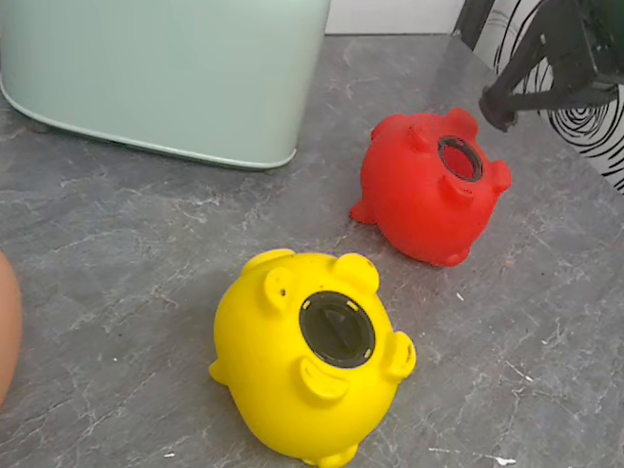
Operator: Does the red piggy bank near (433, 185) have a width larger than 0.2 m? (yes/no)
Robot: No
Operator: How far do you reckon the red piggy bank near (433, 185) is from the mint-green toaster near (160, 38)?
Robot: 0.217 m
